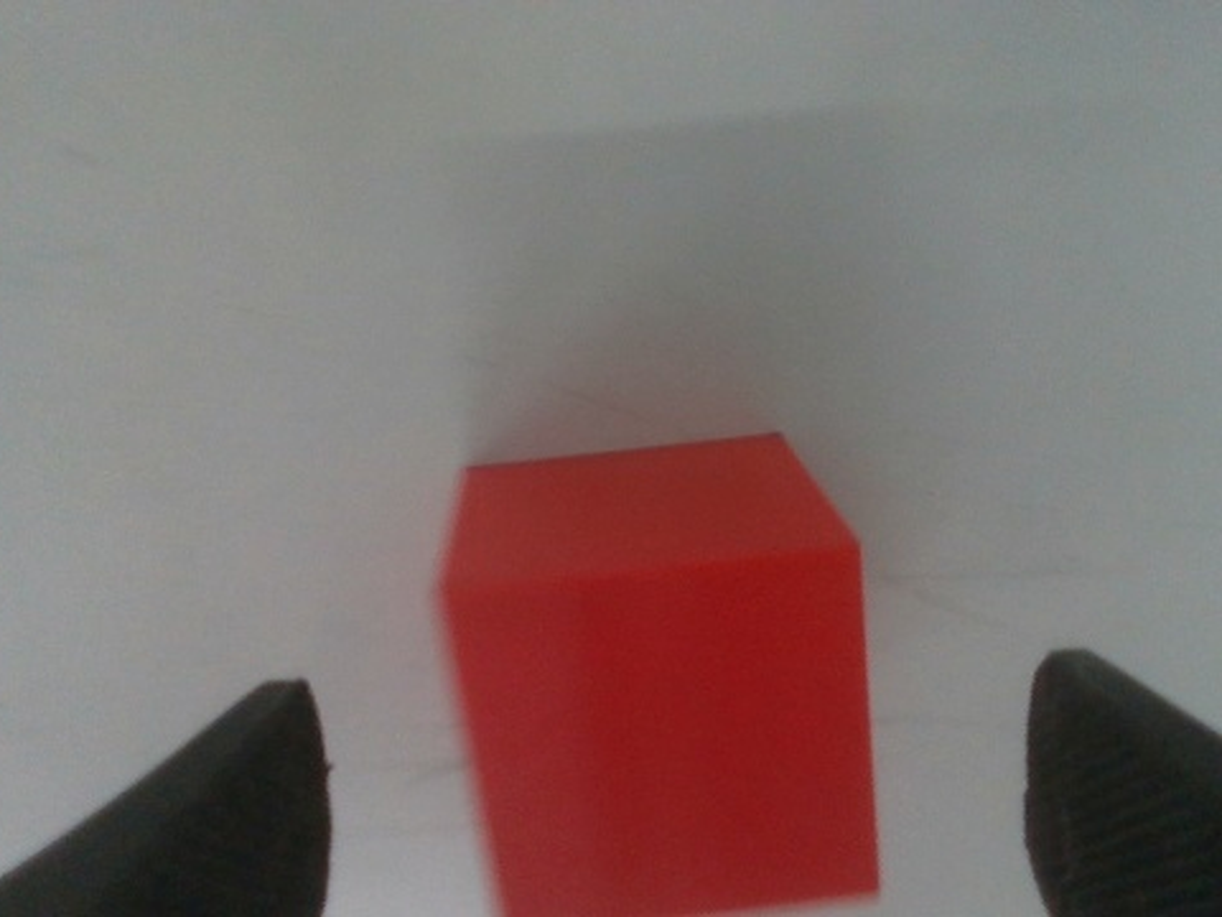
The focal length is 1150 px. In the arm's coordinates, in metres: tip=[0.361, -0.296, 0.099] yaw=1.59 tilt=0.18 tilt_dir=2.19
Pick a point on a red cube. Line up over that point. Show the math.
Red cube: at (650, 587)
Where the gripper would land: (663, 679)
Gap right in the image: about -0.002 m
Gap up in the image: about 0.012 m
Image right, in the arm's axes = (cos(yaw), sin(yaw)) = (cos(1.59), sin(1.59)) = (-0.019, 1.000)
Image up, in the arm's axes = (-sin(yaw), cos(yaw)) = (-1.000, -0.019)
Move = gap right * image right + gap up * image up = -0.002 * (-0.019, 1.000) + 0.012 * (-1.000, -0.019) = (-0.012, -0.002) m
Goal = tip + move = (0.361, -0.296) + (-0.012, -0.002) = (0.349, -0.298) m
Length of the move = sqrt((-0.012)^2 + (-0.002)^2) = 0.012 m
Lined up before the move (within 0.02 m)? 0.012 < 0.02, so yes
